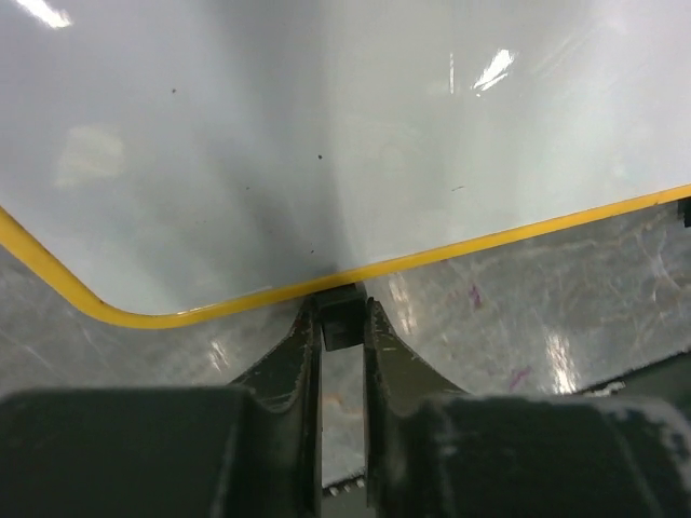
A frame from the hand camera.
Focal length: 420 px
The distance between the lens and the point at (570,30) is 13.6 centimeters.
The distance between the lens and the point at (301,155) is 13.5 centimeters.
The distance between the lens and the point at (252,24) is 11.7 centimeters.
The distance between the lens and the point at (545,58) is 13.8 centimeters.
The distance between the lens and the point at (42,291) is 13.5 centimeters.
